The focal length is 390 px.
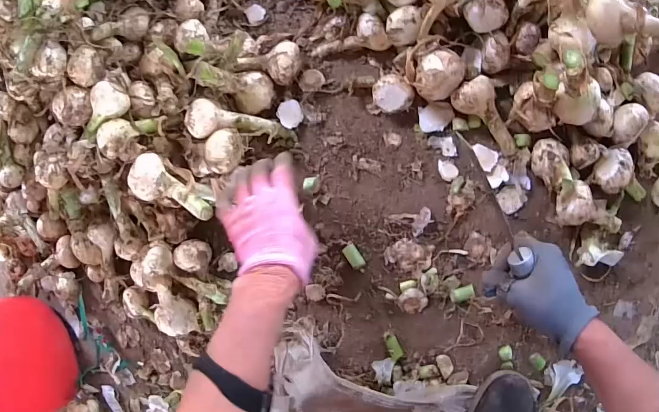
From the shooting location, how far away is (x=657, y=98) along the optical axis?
36.2 cm

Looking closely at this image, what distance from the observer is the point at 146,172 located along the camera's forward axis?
1.403 ft

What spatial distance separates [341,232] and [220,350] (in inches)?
9.16

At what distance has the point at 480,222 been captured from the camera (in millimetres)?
464

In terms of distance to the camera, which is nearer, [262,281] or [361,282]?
[262,281]

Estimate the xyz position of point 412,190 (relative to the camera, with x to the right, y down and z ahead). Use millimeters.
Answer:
(104, -20, 479)

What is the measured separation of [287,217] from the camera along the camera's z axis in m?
0.369

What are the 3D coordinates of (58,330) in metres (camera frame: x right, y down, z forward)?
(-0.458, 0.214, 0.519)

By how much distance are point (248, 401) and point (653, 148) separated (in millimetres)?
562

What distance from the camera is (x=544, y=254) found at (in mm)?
332

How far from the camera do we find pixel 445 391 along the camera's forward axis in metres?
0.433

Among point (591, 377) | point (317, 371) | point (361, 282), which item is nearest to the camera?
point (591, 377)

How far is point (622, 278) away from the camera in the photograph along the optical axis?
0.426 m

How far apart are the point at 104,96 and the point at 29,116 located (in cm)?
21.1

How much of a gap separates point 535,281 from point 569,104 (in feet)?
0.663

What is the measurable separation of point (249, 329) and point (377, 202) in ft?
0.793

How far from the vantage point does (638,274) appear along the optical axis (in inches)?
16.50

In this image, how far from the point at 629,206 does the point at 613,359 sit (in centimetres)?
28.7

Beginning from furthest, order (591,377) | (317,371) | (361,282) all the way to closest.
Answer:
(361,282) > (317,371) > (591,377)

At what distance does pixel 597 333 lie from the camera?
0.267 metres

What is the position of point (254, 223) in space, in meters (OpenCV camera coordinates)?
(-0.073, 0.018, 0.379)
